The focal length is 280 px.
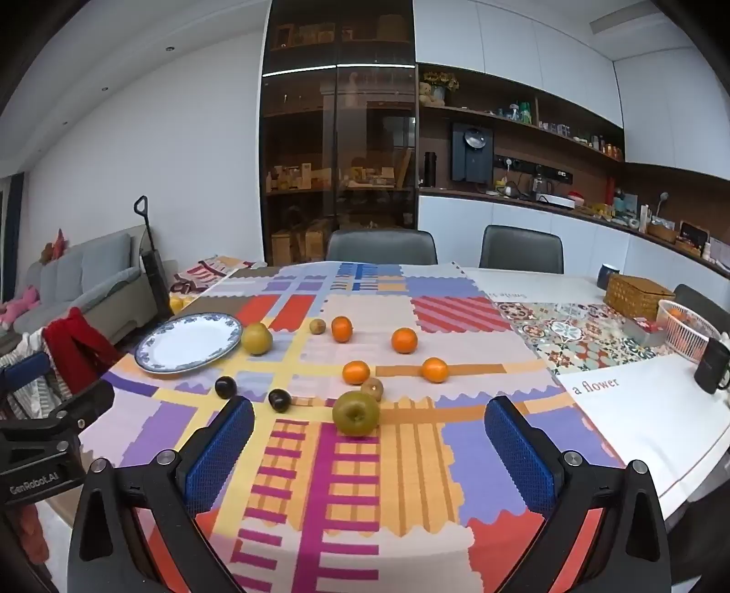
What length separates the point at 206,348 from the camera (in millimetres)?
413

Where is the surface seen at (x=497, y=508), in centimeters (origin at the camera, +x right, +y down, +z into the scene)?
(11.4, 17.2, 18.8)

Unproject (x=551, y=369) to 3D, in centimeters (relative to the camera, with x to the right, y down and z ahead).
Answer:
(28.7, 8.7, 37.2)

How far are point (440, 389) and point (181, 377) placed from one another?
0.37 m

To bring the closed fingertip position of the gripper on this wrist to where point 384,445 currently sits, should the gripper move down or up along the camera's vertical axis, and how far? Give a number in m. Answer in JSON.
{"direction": "down", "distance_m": 0.098}

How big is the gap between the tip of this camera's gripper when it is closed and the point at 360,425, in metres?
0.15

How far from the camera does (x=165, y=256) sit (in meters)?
1.75

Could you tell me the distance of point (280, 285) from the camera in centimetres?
70.7

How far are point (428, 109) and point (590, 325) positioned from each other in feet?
4.55

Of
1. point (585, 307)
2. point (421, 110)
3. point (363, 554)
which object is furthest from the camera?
point (421, 110)

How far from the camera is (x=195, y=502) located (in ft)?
0.18

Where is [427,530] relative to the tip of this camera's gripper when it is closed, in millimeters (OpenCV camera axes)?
(46, 140, 48)

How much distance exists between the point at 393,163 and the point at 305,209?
1.788ft

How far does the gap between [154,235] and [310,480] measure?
231.8 centimetres

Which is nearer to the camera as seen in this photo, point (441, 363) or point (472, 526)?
point (472, 526)

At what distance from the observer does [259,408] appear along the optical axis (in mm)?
309

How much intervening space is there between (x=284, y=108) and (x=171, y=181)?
1066 mm

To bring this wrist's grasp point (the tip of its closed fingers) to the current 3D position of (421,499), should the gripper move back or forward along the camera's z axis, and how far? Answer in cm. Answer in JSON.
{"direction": "forward", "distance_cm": 7.7}

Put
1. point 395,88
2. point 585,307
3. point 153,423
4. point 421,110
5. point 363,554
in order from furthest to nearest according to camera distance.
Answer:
point 421,110 → point 395,88 → point 585,307 → point 153,423 → point 363,554

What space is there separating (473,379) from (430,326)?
0.16 m

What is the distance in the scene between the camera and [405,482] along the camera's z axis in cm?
22.5

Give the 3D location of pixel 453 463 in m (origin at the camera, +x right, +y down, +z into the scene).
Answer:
(0.083, 0.147, 0.241)

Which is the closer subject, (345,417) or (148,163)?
(345,417)

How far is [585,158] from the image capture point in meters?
1.40

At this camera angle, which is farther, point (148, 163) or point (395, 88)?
point (148, 163)

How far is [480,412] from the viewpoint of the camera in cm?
30.4

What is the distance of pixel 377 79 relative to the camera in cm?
109.2
